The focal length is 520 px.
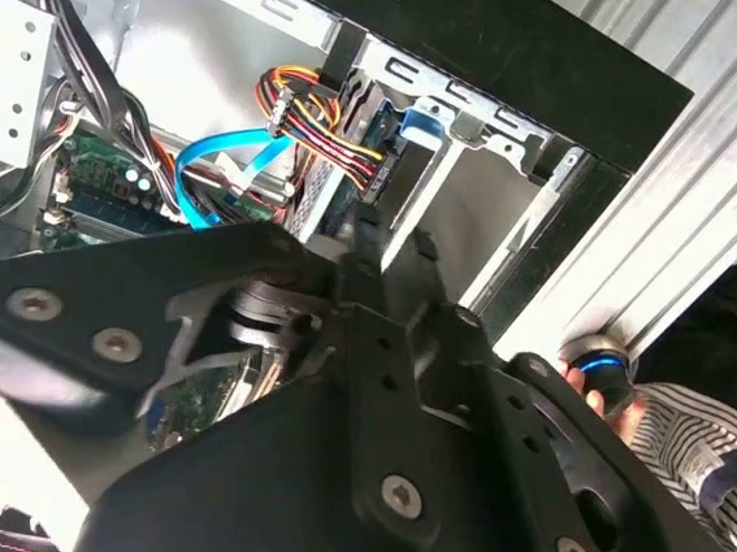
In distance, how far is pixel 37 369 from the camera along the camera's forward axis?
62 mm

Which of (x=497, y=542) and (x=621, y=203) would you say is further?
(x=621, y=203)

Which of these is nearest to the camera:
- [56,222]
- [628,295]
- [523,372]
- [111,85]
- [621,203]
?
[523,372]

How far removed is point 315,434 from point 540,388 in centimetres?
5.9

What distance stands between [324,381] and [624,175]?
174 millimetres

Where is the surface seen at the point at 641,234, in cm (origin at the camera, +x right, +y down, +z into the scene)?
(23.0, -3.5, 44.0)

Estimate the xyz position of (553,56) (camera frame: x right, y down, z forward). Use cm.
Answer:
(6.4, -7.7, 18.0)

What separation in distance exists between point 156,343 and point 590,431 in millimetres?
84

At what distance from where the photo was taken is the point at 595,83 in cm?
18.7

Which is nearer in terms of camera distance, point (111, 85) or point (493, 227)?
point (111, 85)

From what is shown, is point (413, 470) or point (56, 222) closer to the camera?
point (413, 470)

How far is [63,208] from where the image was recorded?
0.330 meters

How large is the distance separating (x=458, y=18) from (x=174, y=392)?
1.324 ft

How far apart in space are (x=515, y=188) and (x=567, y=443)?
0.620 ft

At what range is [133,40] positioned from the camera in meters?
0.319

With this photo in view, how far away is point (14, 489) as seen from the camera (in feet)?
0.220

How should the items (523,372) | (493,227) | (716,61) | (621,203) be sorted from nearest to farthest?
(523,372) < (493,227) < (716,61) < (621,203)

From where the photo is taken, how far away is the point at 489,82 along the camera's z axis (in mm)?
183

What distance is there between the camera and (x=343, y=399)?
8.0cm

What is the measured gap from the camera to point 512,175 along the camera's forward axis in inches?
10.98

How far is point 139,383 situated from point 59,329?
0.043ft

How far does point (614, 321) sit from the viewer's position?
0.491 meters

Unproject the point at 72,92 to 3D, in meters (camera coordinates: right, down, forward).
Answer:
(-0.173, -0.107, 0.291)
